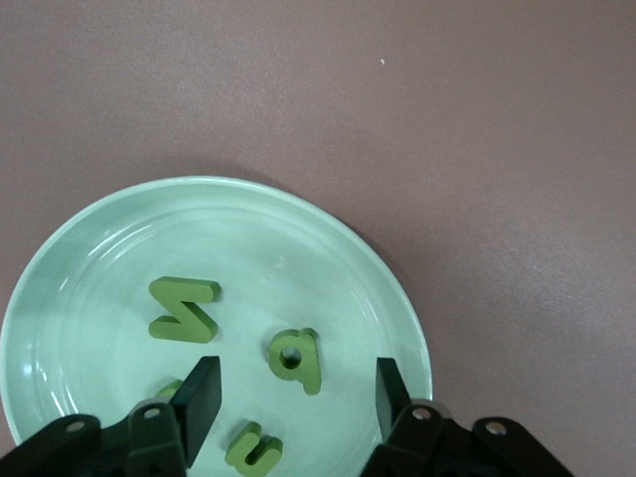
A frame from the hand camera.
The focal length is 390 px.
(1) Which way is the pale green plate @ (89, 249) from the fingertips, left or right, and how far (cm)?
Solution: Left 9.7 centimeters.
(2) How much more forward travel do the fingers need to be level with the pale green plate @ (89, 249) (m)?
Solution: Approximately 0.018 meters.
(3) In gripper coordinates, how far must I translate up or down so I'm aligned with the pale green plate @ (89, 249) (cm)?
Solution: Up 5.8 centimeters.
